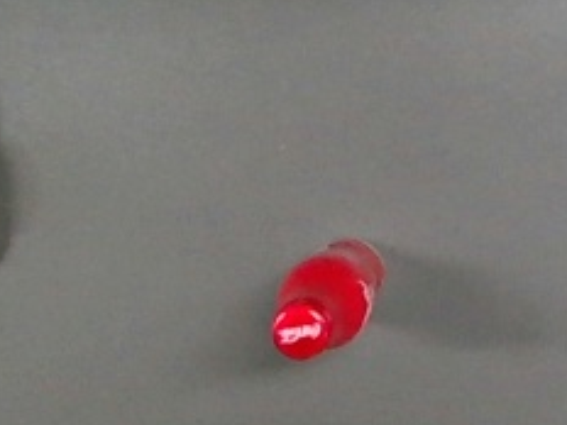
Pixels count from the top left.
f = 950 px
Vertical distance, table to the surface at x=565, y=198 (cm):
0
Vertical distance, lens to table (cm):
63
